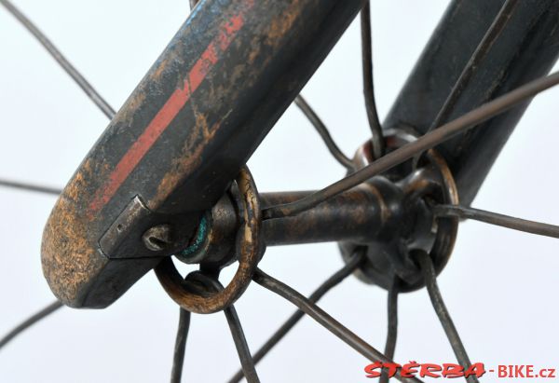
- the wire spoke located at column 323, row 132, width
- 0.4 cm
- Who's farther from the camera here, the steel ring located at column 242, row 252 or the wire spoke located at column 323, row 132?
[A] the wire spoke
[B] the steel ring
- A
